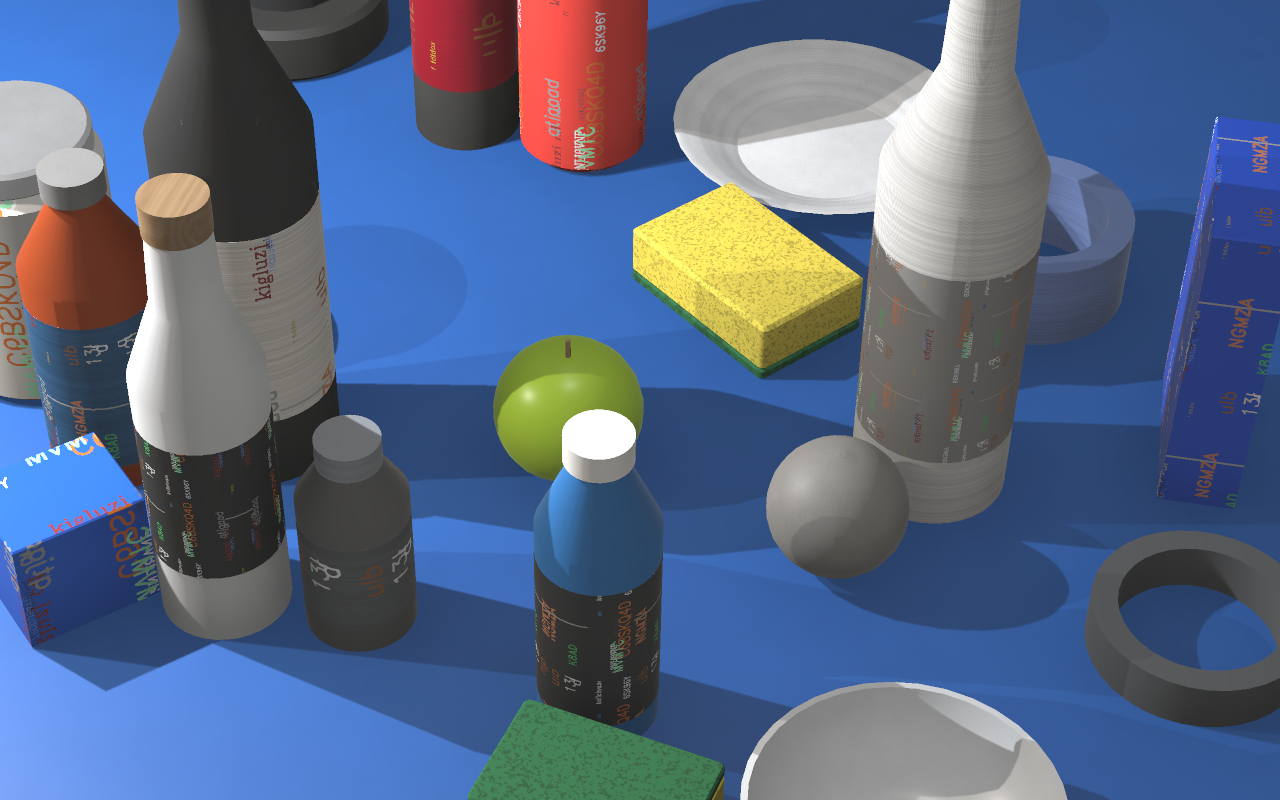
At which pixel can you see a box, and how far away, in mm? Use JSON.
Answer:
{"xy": [71, 540], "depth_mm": 1105}

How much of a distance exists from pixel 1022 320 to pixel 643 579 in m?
0.231

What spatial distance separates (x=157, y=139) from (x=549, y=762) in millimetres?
324

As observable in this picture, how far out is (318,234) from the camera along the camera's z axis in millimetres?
1148

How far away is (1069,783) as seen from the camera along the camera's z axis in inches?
42.50

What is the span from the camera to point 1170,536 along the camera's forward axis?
3.806 feet

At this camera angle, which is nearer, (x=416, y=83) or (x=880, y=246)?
(x=880, y=246)

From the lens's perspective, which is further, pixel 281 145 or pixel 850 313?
pixel 850 313

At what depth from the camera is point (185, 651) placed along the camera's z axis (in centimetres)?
113.0

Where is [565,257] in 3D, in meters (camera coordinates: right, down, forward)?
(-0.040, -0.077, 1.349)

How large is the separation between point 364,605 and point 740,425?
236 millimetres

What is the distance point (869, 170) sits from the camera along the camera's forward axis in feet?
4.610

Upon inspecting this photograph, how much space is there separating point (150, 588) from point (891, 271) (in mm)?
371

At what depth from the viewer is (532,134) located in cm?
139.9

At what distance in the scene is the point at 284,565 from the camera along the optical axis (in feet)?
3.728

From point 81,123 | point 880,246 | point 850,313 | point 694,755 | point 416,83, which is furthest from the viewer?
point 416,83

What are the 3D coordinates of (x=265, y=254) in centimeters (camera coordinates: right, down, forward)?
(-16.9, -6.6, 112.2)

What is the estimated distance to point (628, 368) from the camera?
3.928 ft
